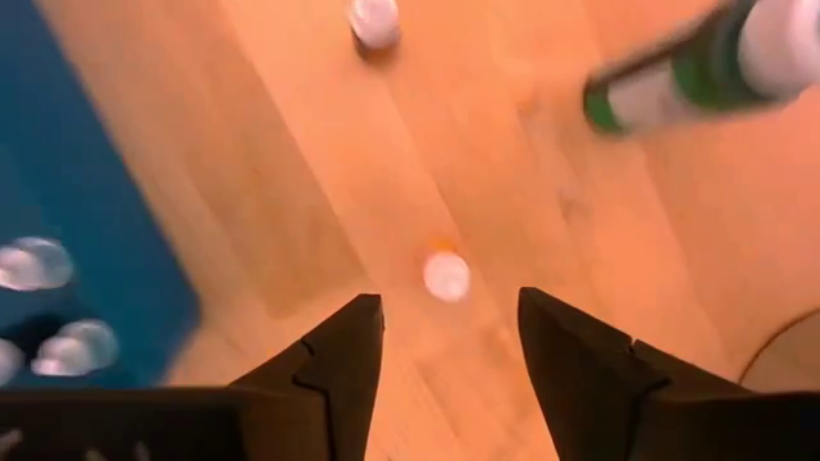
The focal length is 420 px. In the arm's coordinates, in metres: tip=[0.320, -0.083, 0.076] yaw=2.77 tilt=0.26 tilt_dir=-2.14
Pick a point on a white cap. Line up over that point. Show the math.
White cap: pixel (447, 274)
Going straight down, the gripper lands at: (434, 272)
Offset right in the image: about 0.004 m
Offset up in the image: about 0.000 m
Image right, in the arm's axes = (cos(yaw), sin(yaw)) = (cos(2.77), sin(2.77)) = (-0.932, 0.363)
Image up, in the arm's axes = (-sin(yaw), cos(yaw)) = (-0.363, -0.932)
Move = offset right * image right + offset up * image up = 0.004 * (-0.932, 0.363) + 0.000 * (-0.363, -0.932) = (-0.004, 0.001) m
Target = tip + move = (0.320, -0.083) + (-0.004, 0.001) = (0.316, -0.082) m
Distance to move = sqrt((-0.004)^2 + 0.001^2) = 0.004 m
Lined up already (within 0.02 m)? 0.004 < 0.02, so yes
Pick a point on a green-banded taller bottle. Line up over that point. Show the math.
Green-banded taller bottle: pixel (692, 69)
Going straight down, the gripper lands at: (434, 272)
Offset right in the image: about 0.074 m
Offset up in the image: about 0.066 m
Image right, in the arm's axes = (cos(yaw), sin(yaw)) = (cos(2.77), sin(2.77)) = (-0.932, 0.363)
Image up, in the arm's axes = (-sin(yaw), cos(yaw)) = (-0.363, -0.932)
Move = offset right * image right + offset up * image up = 0.074 * (-0.932, 0.363) + 0.066 * (-0.363, -0.932) = (-0.093, -0.035) m
Target = tip + move = (0.320, -0.083) + (-0.093, -0.035) = (0.227, -0.118) m
Distance to move = sqrt((-0.093)^2 + (-0.035)^2) = 0.099 m
Lined up already (within 0.02 m)? 0.099 >= 0.02, so no
